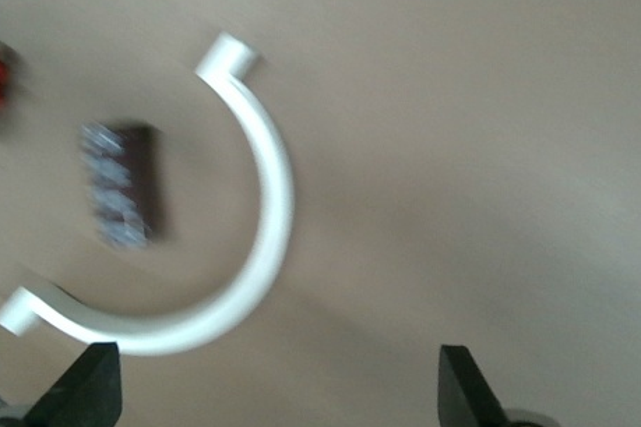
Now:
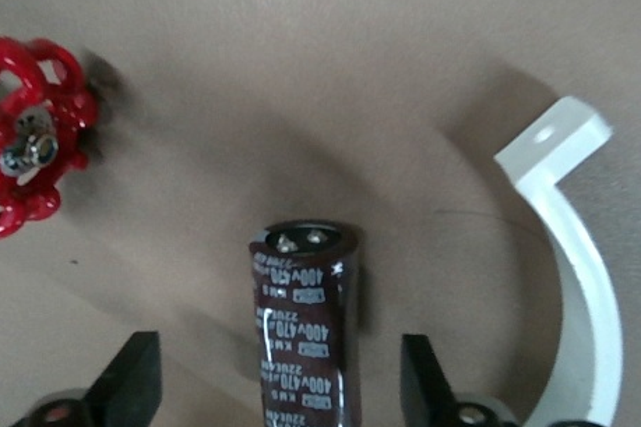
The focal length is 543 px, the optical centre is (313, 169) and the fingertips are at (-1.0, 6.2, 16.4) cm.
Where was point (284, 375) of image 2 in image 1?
[111, 200]
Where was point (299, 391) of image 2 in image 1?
[120, 208]
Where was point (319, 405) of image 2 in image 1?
[132, 217]
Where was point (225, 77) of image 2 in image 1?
[72, 50]
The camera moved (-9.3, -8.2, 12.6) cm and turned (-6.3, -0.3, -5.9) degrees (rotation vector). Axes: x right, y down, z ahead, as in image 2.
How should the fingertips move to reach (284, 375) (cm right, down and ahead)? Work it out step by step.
In image 1: (111, 200)
Lens distortion: small
Corrected for the turn = (111, 200) rotated by (6.3, 0.3, 5.9) degrees = (115, 120)
Shift in y = 120 - 375 = -255 px
Pixels from centre = 120 - 169 = -49 px
Depth = (focal length * move down - pixels from centre * move ahead) / shift = (543 * (-8.2) - (-49) * 12.6) / (-255) = (-4452.6 - (-617.4)) / (-255) = -3835.2 / (-255) = 15.0 cm
Right of the camera = (x - centre x) * depth / focal length = (284 - 313) * 15.0 / 543 = -0.8 cm
Down from the camera = (y - centre y) * depth / focal length = (375 - 169) * 15.0 / 543 = 5.7 cm
From the fingertips = (right, down, depth) - fingertips = (-0.8, 5.7, 15.0) - (-1.0, 6.2, 16.4) = (0.2, -0.5, -1.4) cm
Between the fingers? yes
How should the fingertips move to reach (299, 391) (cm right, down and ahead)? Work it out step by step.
In image 1: (120, 208)
Lens distortion: small
Corrected for the turn = (120, 208) rotated by (6.3, 0.3, 5.9) degrees = (123, 128)
Shift in y = 128 - 391 = -263 px
Pixels from centre = 128 - 169 = -41 px
Depth = (focal length * move down - pixels from centre * move ahead) / shift = (543 * (-8.2) - (-41) * 12.6) / (-263) = (-4452.6 - (-516.6)) / (-263) = -3936 / (-263) = 15.0 cm
Right of the camera = (x - centre x) * depth / focal length = (299 - 313) * 15.0 / 543 = -0.4 cm
Down from the camera = (y - centre y) * depth / focal length = (391 - 169) * 15.0 / 543 = 6.1 cm
From the fingertips = (right, down, depth) - fingertips = (-0.4, 6.1, 15.0) - (-1.0, 6.2, 16.4) = (0.6, -0.1, -1.4) cm
Between the fingers? yes
